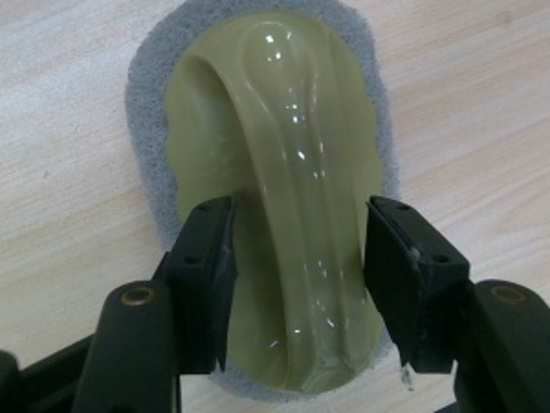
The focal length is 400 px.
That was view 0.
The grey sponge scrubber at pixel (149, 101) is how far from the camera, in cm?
12.3 centimetres
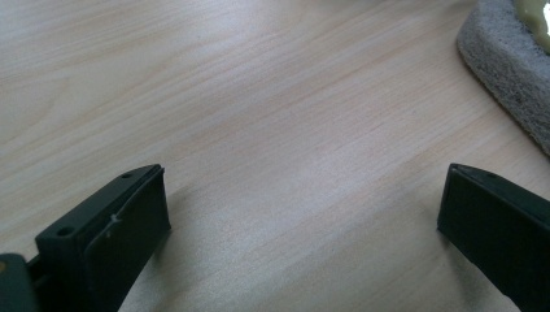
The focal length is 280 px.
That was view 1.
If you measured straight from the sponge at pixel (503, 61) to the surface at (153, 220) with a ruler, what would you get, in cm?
13.8 centimetres
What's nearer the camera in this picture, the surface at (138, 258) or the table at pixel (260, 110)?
The surface at (138, 258)
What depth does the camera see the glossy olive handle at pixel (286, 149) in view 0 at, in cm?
8.6 centimetres
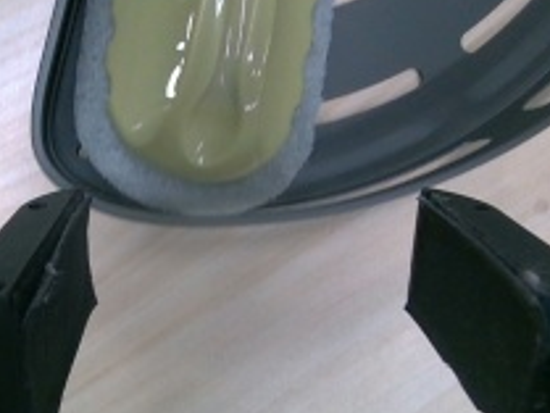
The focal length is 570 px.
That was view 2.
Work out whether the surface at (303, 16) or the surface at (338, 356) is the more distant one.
The surface at (338, 356)
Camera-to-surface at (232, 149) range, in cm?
16.3 centimetres
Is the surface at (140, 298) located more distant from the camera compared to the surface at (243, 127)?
Yep
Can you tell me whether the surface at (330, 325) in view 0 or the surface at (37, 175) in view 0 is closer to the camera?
The surface at (330, 325) in view 0
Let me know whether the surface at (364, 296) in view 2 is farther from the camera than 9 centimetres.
Yep
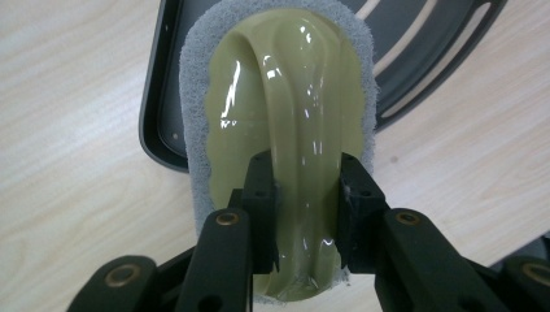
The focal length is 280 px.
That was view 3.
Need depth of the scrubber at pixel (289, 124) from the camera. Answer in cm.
8.7 centimetres
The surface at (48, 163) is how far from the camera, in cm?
21.2 centimetres
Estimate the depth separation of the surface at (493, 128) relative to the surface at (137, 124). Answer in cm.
3.7 centimetres
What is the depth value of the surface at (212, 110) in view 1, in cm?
11.7 centimetres
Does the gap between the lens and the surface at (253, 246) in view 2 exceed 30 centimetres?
Nope
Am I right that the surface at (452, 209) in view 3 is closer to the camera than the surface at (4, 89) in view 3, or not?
Nope
